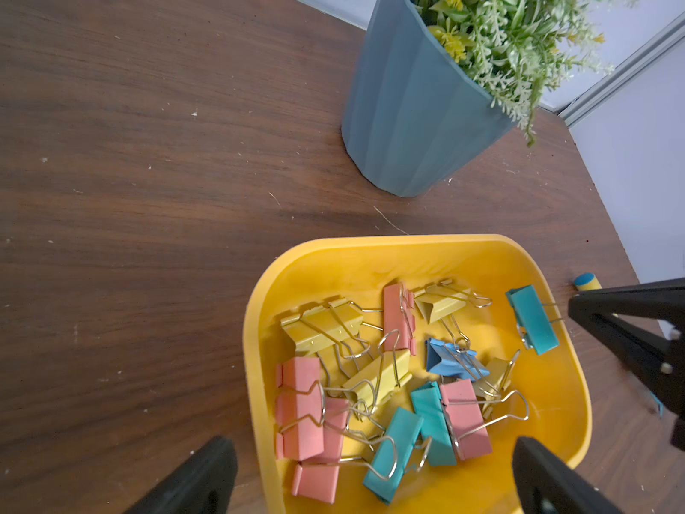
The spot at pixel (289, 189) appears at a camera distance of 24.3 cm.
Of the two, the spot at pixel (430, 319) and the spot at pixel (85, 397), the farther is the spot at pixel (430, 319).
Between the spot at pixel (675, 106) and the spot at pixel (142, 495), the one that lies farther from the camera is the spot at pixel (675, 106).
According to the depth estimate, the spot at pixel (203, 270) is 19.4 cm from the camera.
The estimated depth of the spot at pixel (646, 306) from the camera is 14.7 cm.
